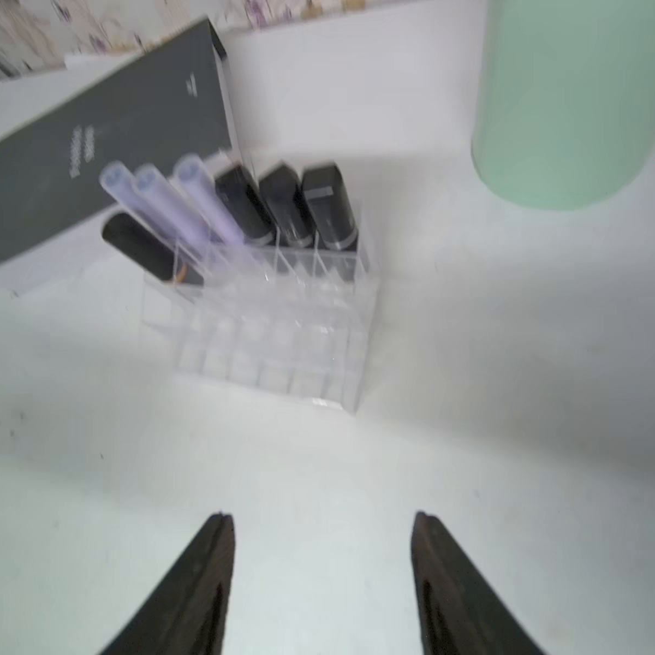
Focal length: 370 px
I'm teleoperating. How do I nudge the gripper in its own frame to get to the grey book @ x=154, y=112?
14.6 cm to the left, 10.0 cm up, 30.4 cm forward

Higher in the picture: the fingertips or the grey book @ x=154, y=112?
the grey book @ x=154, y=112

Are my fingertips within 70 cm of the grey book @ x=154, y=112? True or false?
true

